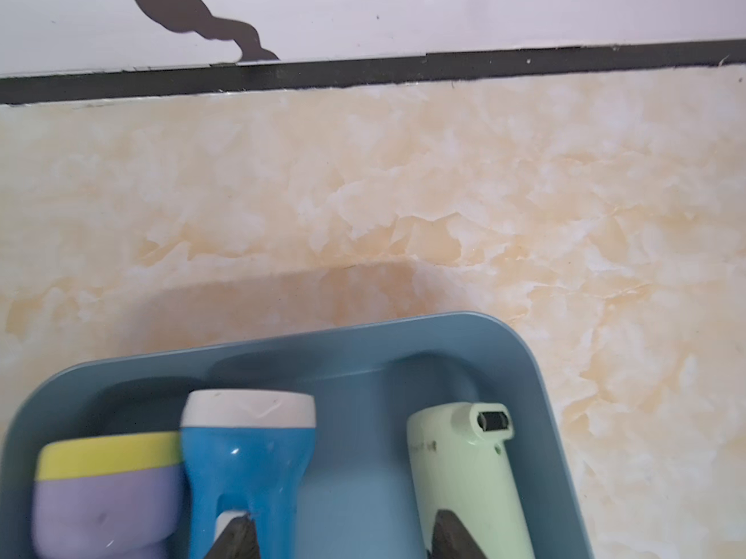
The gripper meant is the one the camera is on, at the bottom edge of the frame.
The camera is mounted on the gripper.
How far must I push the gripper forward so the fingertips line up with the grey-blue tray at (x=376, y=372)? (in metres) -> 0.080 metres.
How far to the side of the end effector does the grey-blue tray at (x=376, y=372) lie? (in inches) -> Right 0.7 inches.
